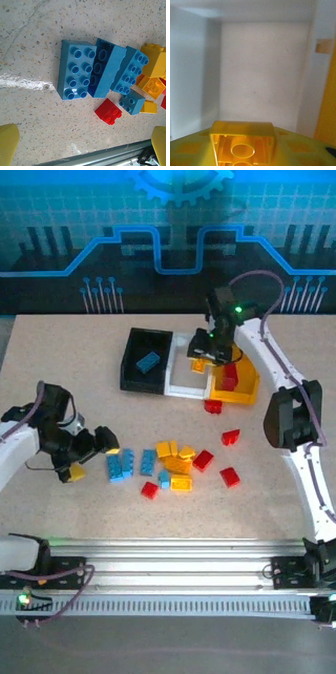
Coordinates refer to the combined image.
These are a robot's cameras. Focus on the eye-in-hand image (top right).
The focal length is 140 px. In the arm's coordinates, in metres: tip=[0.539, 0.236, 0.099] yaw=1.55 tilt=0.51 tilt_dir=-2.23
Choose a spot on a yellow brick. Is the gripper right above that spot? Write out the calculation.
Yellow brick: at (242, 145)
Going straight down, the gripper lands at: (243, 133)
Gap right in the image ≈ 0.006 m
Gap up in the image ≈ 0.003 m
Image right, in the arm's axes = (cos(yaw), sin(yaw)) = (cos(1.55), sin(1.55)) = (0.021, 1.000)
Image up, in the arm's axes = (-sin(yaw), cos(yaw)) = (-1.000, 0.021)
Move = gap right × image right + gap up × image up = 0.006 × (0.021, 1.000) + 0.003 × (-1.000, 0.021) = (-0.003, 0.006) m
New position = tip + move = (0.539, 0.236) + (-0.003, 0.006) = (0.536, 0.242) m
Length of the move = √((-0.003)² + 0.006²) = 0.007 m
Lined up (within 0.02 m)? 0.007 < 0.02, so yes
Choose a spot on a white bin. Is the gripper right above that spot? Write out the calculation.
White bin: at (266, 65)
Going straight down, the gripper lands at: (243, 133)
Gap right in the image ≈ -0.005 m (as if seen from straight overhead; perspective puts the point's pixel right of the landing spot)
Gap up in the image ≈ 0.041 m
Image right, in the arm's axes = (cos(yaw), sin(yaw)) = (cos(1.55), sin(1.55)) = (0.021, 1.000)
Image up, in the arm's axes = (-sin(yaw), cos(yaw)) = (-1.000, 0.021)
Move = gap right × image right + gap up × image up = -0.005 × (0.021, 1.000) + 0.041 × (-1.000, 0.021) = (-0.041, -0.004) m
New position = tip + move = (0.539, 0.236) + (-0.041, -0.004) = (0.498, 0.232) m
Length of the move = √((-0.041)² + (-0.004)²) = 0.041 m
Lined up (within 0.02 m)? 0.041 ≥ 0.02, so no
